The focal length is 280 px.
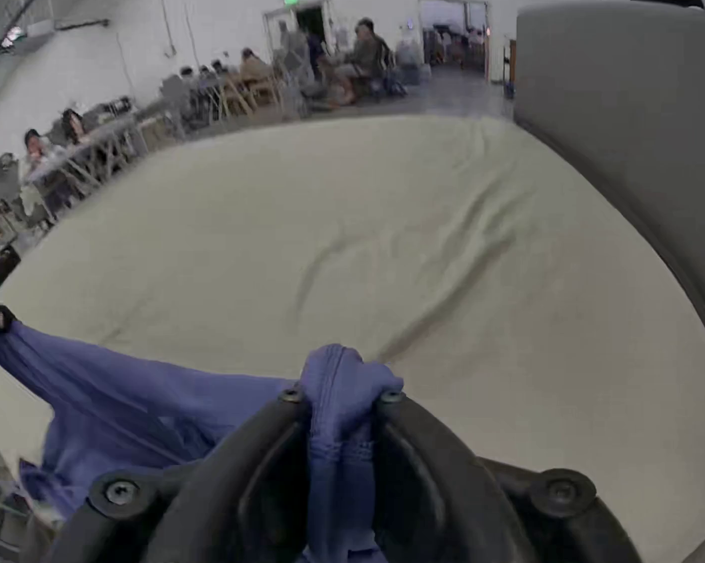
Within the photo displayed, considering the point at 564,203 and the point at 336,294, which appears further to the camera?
the point at 564,203

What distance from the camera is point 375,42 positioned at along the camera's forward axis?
3014 millimetres

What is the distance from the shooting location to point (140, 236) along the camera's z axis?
1.894ft

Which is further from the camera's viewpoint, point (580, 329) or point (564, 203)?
point (564, 203)

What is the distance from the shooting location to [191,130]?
3.92 meters

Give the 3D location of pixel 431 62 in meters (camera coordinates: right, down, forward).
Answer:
(1.956, -5.152, 5.256)

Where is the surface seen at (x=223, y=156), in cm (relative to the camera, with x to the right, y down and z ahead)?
(-48.9, -47.1, 93.7)

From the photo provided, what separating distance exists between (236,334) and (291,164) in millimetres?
580

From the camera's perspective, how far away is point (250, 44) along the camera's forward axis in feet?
15.70

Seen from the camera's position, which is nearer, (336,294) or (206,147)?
(336,294)

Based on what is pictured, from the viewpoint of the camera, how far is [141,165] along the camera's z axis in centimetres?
112.1

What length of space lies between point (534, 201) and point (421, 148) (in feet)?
1.27

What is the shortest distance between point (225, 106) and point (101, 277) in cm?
471.4

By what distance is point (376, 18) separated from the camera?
4405 millimetres

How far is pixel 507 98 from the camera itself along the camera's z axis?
4.03 meters

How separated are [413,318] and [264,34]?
7400 mm

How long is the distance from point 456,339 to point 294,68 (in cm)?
377.0

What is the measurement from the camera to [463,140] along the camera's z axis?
81.0cm

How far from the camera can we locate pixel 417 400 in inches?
10.99

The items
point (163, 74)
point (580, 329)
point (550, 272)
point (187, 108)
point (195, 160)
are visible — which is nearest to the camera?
point (580, 329)

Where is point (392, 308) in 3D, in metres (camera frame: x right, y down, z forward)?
(0.052, 0.036, 0.368)

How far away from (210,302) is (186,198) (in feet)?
1.56

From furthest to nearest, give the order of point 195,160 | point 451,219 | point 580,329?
point 195,160 > point 451,219 > point 580,329
